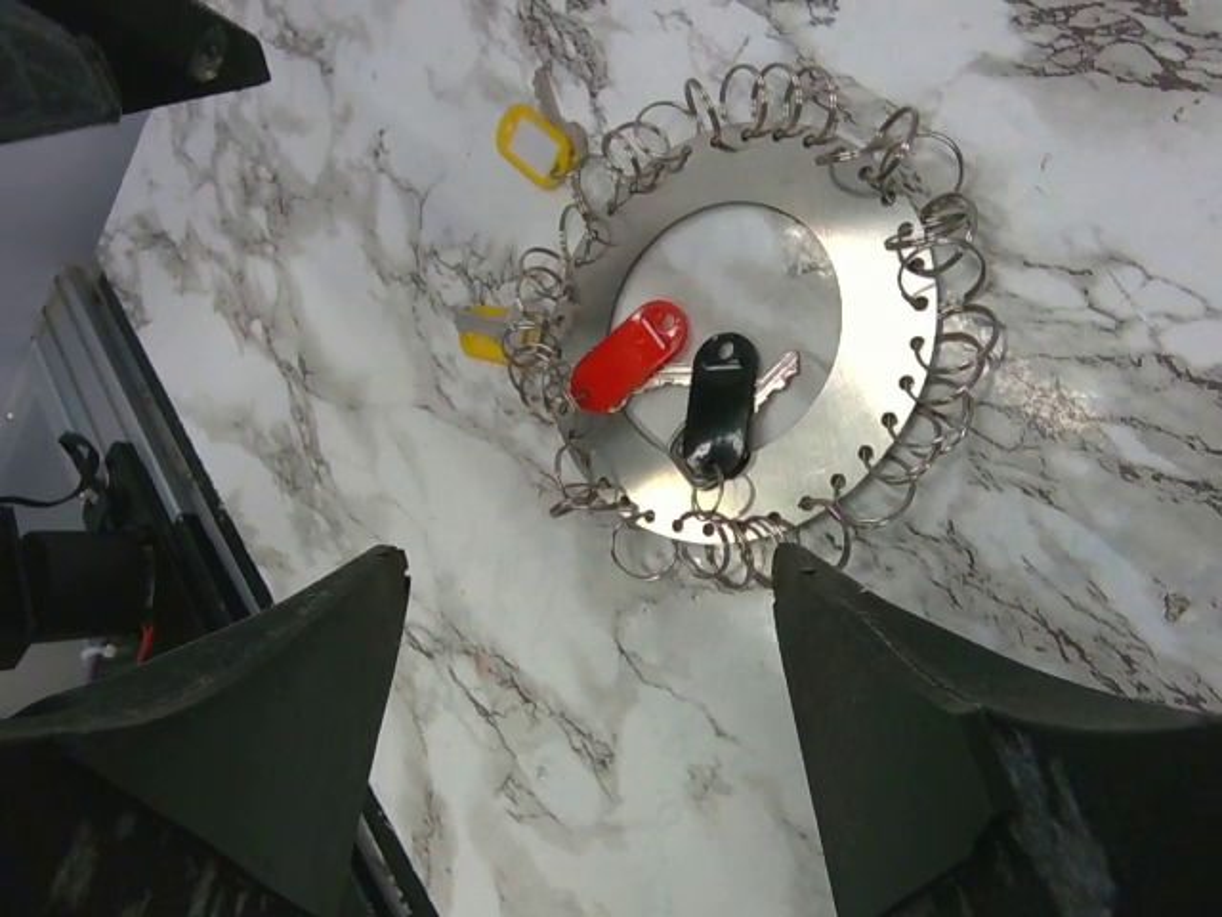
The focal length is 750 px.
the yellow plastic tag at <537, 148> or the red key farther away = the yellow plastic tag
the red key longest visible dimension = 4.9 centimetres
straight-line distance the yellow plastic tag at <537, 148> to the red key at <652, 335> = 10.4 centimetres
